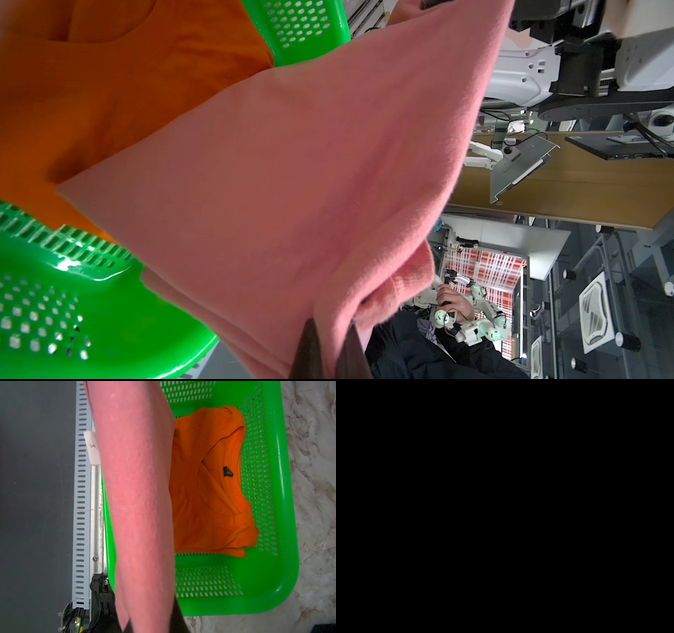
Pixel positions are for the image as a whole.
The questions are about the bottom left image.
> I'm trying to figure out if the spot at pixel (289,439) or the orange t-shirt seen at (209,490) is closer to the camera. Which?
The nearer one is the orange t-shirt seen at (209,490).
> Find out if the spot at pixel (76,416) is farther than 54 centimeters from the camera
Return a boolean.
false
